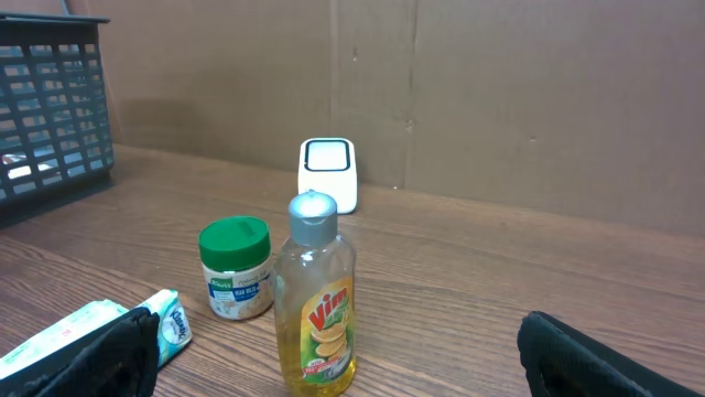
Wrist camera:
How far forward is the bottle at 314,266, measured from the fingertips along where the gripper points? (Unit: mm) 117
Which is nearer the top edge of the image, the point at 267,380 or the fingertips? the fingertips
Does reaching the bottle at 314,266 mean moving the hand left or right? left
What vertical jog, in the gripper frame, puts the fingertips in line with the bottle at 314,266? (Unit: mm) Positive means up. -64
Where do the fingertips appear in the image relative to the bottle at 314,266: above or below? below
